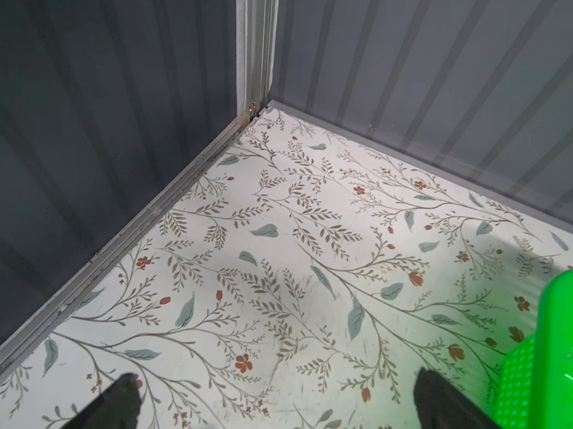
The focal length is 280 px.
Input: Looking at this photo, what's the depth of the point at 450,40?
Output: Somewhere near 35.8 centimetres.
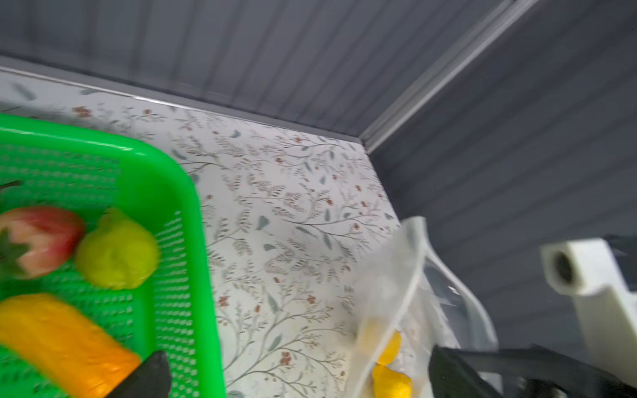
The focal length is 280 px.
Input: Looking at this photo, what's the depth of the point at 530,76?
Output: Somewhere near 57.4 centimetres.
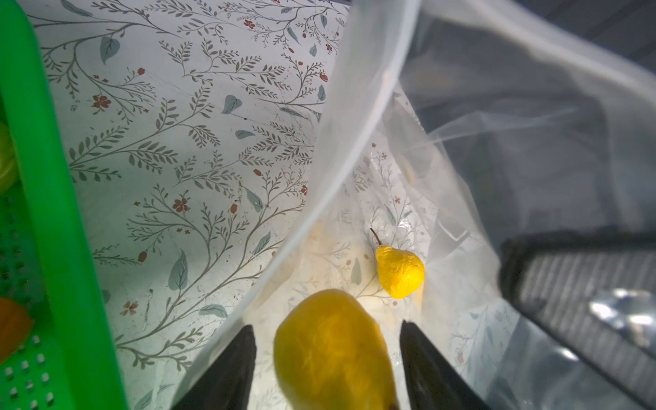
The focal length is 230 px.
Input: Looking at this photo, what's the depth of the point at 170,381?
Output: Somewhere near 18.0 centimetres.
